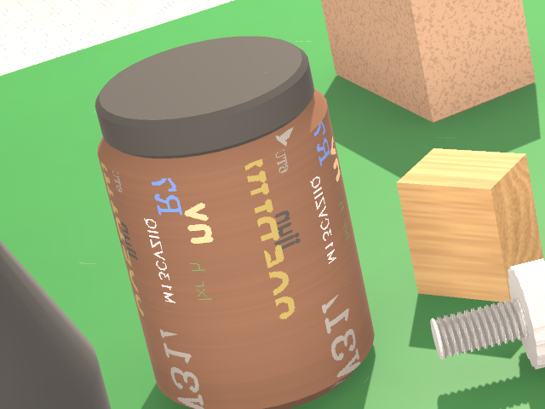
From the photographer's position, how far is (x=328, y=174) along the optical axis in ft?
2.48

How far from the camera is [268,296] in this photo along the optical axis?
751 millimetres

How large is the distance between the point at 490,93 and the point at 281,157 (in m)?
0.29

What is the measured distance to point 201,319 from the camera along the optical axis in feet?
2.48

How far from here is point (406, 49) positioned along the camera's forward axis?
989 mm

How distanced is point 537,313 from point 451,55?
263 millimetres

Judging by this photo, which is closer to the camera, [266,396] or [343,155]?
[266,396]

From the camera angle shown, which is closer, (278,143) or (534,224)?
(278,143)

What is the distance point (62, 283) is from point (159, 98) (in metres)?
0.19

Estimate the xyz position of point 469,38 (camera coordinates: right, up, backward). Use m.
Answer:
(0.093, 0.078, -0.987)

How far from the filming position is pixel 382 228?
900 millimetres

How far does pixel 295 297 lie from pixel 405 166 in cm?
21.2

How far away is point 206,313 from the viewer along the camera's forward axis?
75.5 cm

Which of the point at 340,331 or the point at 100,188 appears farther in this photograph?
the point at 100,188

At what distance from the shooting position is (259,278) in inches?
29.43

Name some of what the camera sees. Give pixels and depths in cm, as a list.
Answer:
- block (469,221): 80.9 cm
- jar (234,224): 73.8 cm

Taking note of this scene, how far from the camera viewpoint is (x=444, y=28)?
0.98 meters

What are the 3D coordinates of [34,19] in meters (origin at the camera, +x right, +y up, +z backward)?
(-0.402, 0.313, -3.549)
